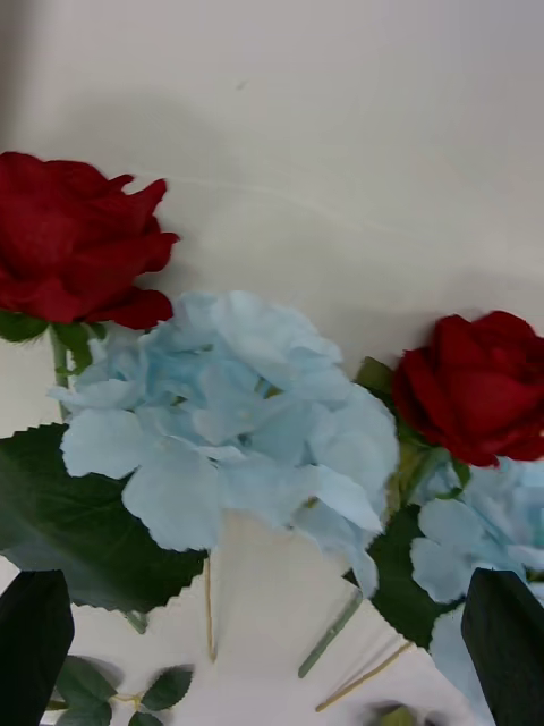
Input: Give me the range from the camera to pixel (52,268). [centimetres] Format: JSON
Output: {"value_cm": 15.3}
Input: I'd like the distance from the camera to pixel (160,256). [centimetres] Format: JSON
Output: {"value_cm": 18.8}
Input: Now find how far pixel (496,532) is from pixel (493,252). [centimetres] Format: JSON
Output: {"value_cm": 14.9}
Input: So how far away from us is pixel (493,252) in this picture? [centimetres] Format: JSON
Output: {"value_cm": 23.2}
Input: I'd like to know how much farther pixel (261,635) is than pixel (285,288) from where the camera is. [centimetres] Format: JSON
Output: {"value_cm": 10.1}
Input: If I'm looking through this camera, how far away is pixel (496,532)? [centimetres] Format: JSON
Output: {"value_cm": 23.6}
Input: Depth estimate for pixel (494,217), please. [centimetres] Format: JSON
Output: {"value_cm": 22.5}
